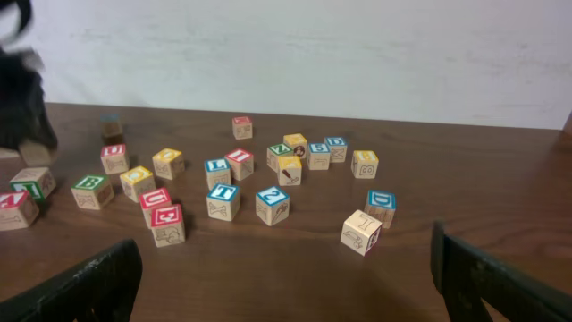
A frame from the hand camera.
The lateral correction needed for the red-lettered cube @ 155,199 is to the left.
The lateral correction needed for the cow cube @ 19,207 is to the left.
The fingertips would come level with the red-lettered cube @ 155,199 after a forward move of 20.3 cm.
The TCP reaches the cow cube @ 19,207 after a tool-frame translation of 28.6 cm left, 10.4 cm down and 18.7 cm forward.
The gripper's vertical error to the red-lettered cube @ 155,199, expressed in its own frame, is 10.4 cm down.
